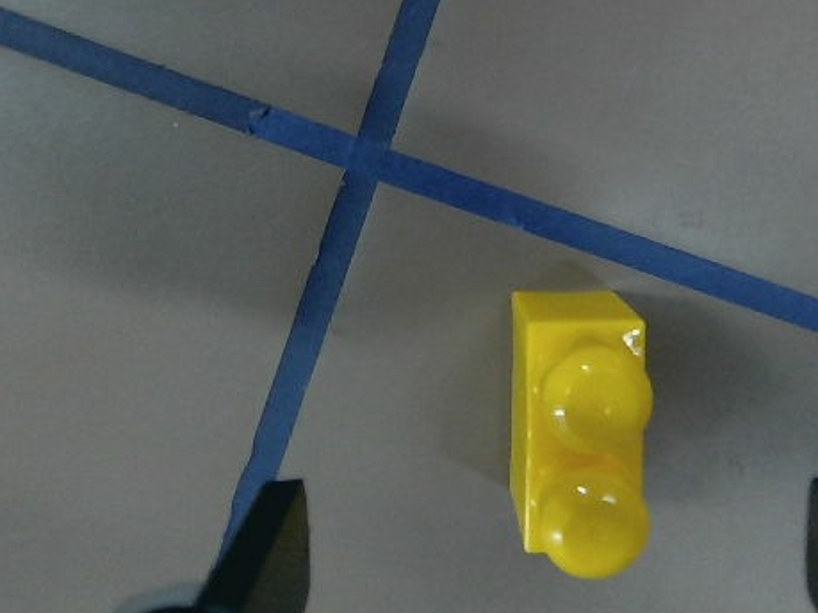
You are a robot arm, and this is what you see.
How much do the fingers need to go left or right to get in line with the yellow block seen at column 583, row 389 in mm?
right by 7

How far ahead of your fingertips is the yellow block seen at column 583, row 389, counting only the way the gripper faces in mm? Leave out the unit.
37

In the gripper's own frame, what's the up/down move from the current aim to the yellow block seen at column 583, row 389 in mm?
up by 9

